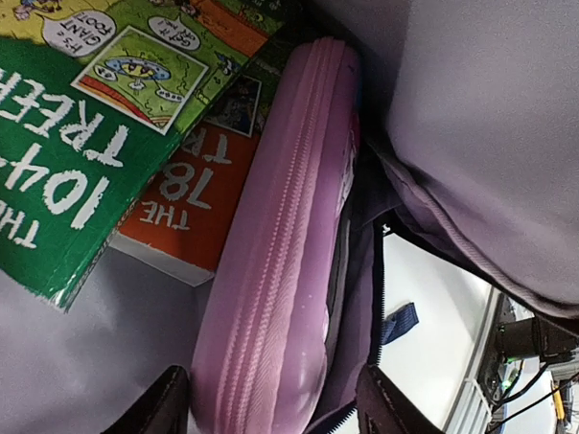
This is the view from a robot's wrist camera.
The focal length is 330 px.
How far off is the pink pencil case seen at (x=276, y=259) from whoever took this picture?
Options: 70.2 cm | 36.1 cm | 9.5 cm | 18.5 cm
9.5 cm
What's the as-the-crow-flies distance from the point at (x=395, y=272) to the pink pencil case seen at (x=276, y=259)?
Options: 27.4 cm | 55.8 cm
27.4 cm
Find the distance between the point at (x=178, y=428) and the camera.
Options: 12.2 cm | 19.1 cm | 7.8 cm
7.8 cm
